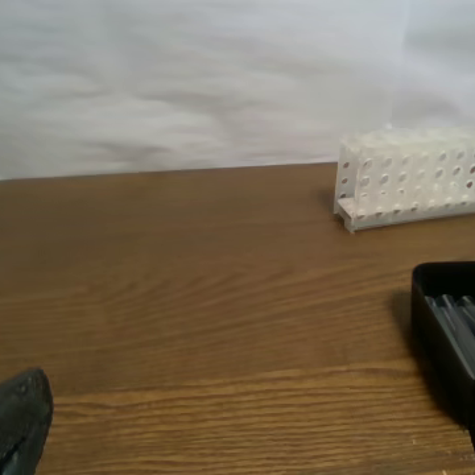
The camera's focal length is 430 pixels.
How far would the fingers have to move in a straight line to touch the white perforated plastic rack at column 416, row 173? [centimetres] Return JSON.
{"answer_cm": 41.7}
